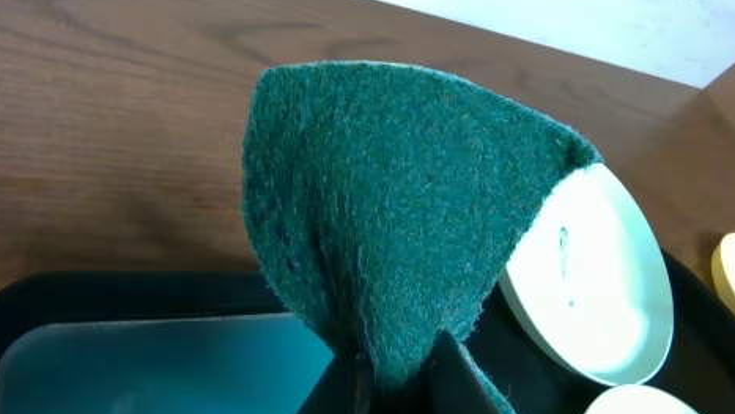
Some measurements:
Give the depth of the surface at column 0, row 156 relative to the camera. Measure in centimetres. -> 25.3 cm
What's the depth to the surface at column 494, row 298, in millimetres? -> 343 mm
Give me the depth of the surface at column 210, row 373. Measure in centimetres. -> 23.7 cm
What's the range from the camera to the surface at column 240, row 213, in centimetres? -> 29.6 cm
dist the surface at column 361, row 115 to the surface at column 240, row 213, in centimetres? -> 21.6 cm
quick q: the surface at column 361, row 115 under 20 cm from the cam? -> yep
